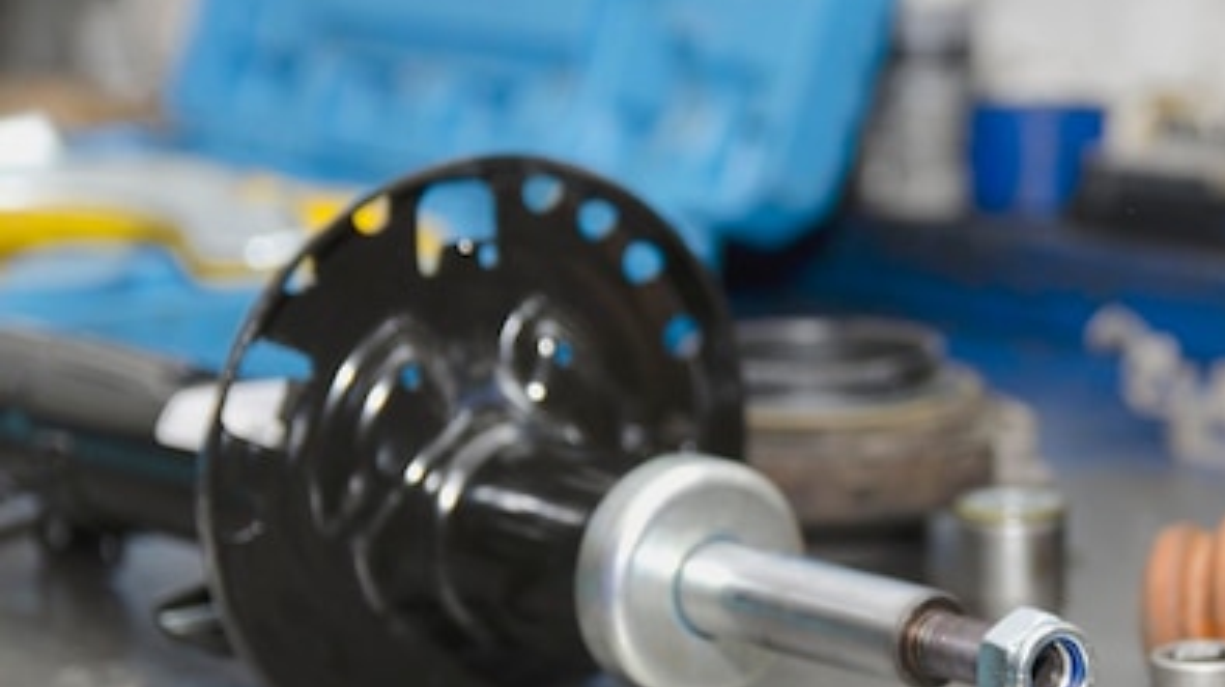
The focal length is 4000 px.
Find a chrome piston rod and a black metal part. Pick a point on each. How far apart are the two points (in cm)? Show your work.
Chrome piston rod: at (769, 598), depth ≈ 89.2 cm
Black metal part: at (449, 430), depth ≈ 95.8 cm
Difference in the image plane ≈ 8.9 cm
Depth difference = 95.8 − 89.2 = 6.6 cm
Distance = √(difference in the image plane² + depth difference²) = √(8.9² + 6.6²) = 11.1 cm
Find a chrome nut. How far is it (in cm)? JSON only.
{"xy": [1033, 666], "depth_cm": 81.9}
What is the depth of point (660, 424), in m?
1.011
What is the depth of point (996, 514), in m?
1.101
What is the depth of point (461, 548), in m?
0.953
